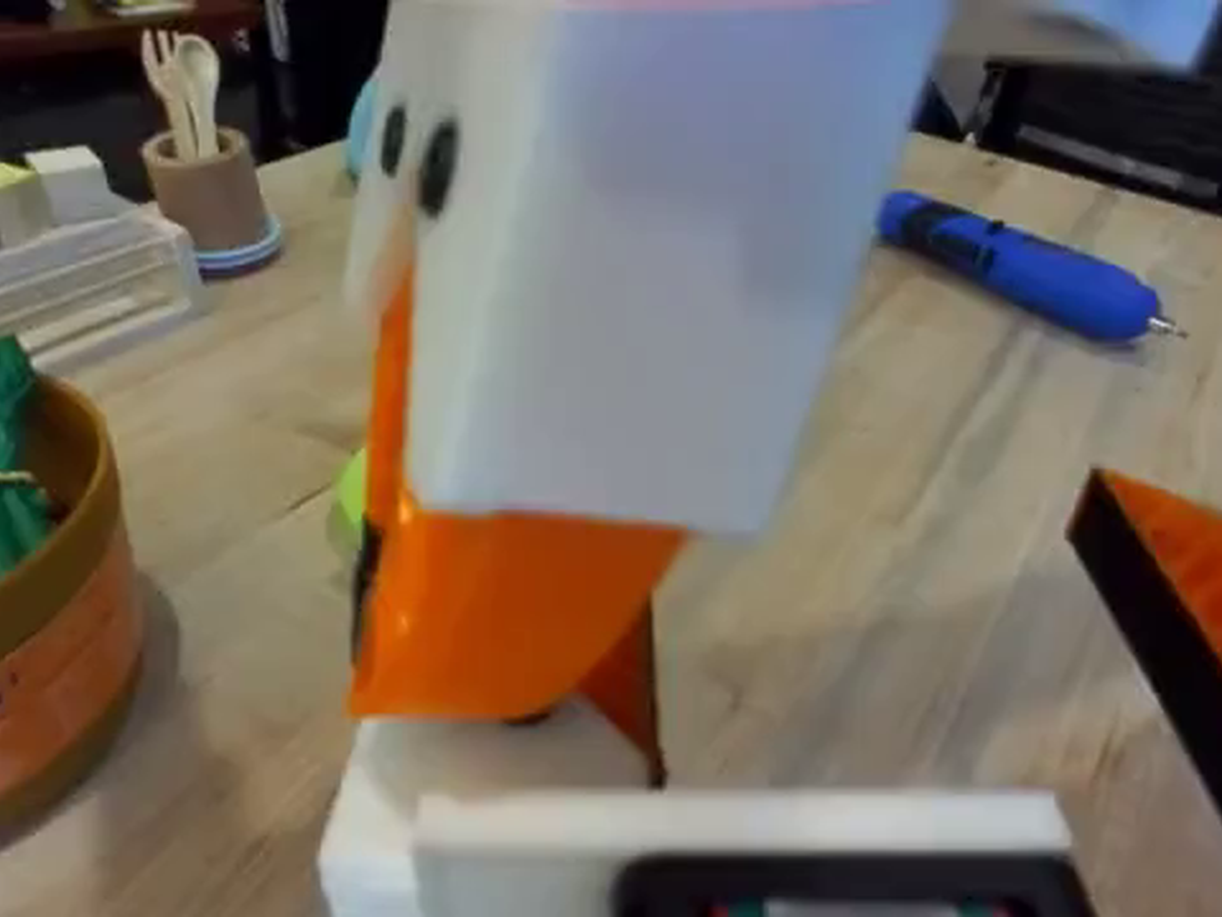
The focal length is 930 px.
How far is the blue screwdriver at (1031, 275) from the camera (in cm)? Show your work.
Physical size ≈ 4.3 cm
Edge pixels: (1021, 304), (1045, 239)
Size in the image = sqrt((1045 - 1021)^2 + (304 - 239)^2) = 69 px
Distance = focal length * physical size / size in the image = 930 * 4.3 / 69 = 58.0 cm
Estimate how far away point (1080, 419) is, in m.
0.528
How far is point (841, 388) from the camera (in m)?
0.531
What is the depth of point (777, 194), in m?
0.082
